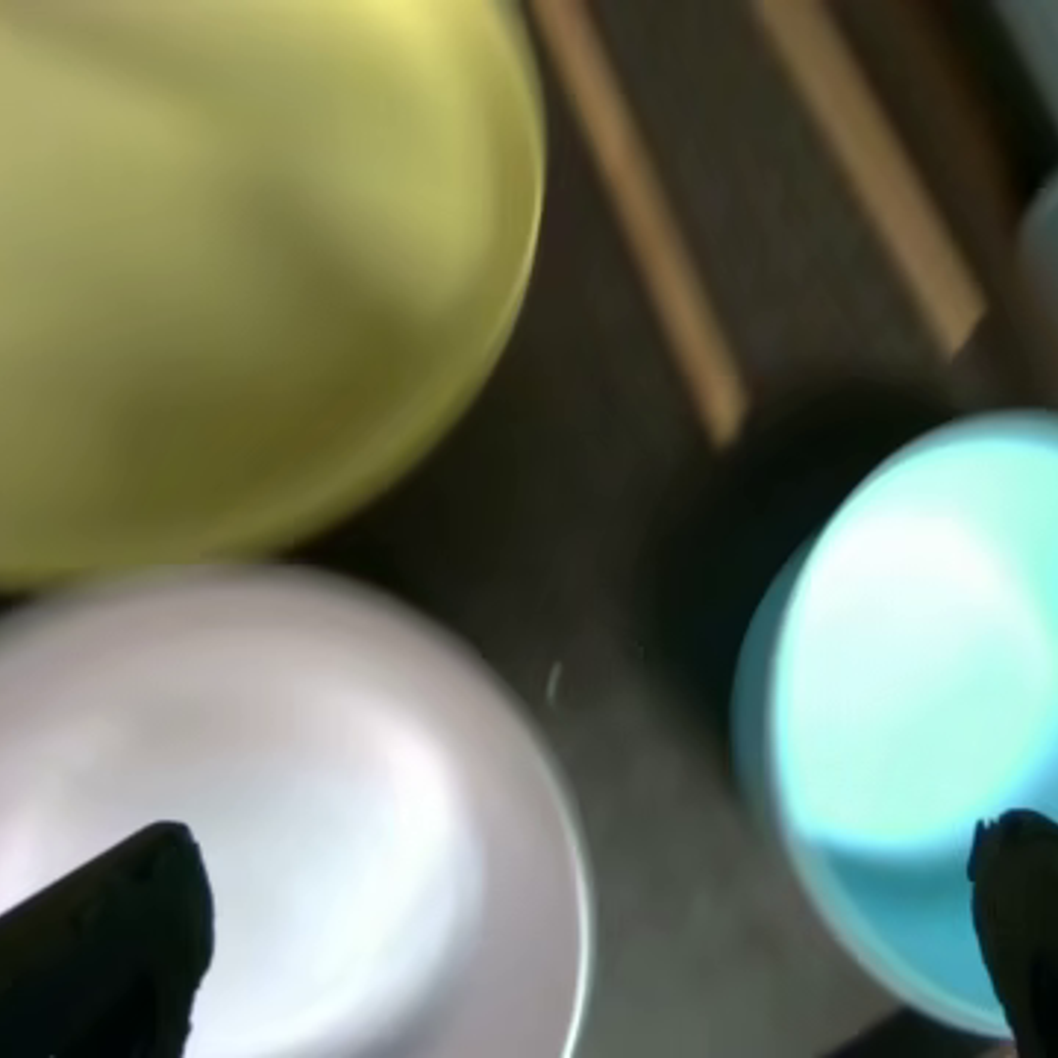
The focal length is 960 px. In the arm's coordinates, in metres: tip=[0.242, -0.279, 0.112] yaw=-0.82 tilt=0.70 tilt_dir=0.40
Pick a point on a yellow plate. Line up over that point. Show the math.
Yellow plate: at (83, 263)
Spot straight below the gripper: (446, 798)
Error right in the image ≈ -0.079 m
Error up in the image ≈ 0.109 m
Image right, in the arm's axes = (cos(yaw), sin(yaw)) = (cos(-0.82), sin(-0.82)) = (0.682, -0.731)
Image up, in the arm's axes = (-sin(yaw), cos(yaw)) = (0.731, 0.682)
Move = error right * image right + error up * image up = -0.079 * (0.682, -0.731) + 0.109 * (0.731, 0.682) = (0.026, 0.132) m
New position = tip + move = (0.242, -0.279) + (0.026, 0.132) = (0.268, -0.147) m
Length of the move = sqrt(0.026^2 + 0.132^2) = 0.135 m
Lined up before moving (within 0.02 m)? 0.135 >= 0.02, so no
